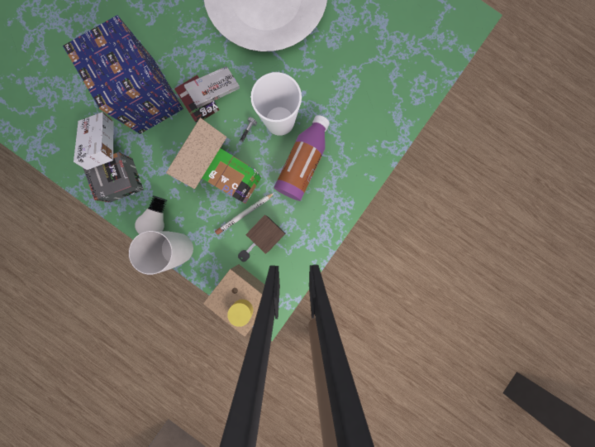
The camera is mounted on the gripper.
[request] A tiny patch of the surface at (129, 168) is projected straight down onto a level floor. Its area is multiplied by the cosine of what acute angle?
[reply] 89 deg
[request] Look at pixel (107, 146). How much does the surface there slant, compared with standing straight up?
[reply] 0 deg
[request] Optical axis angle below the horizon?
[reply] 88 deg
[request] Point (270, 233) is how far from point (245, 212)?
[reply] 8 cm
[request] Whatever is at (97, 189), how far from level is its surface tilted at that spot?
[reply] 0 deg
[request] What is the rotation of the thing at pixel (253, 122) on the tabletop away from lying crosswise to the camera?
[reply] 61 deg
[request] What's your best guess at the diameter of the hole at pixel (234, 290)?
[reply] 1 cm
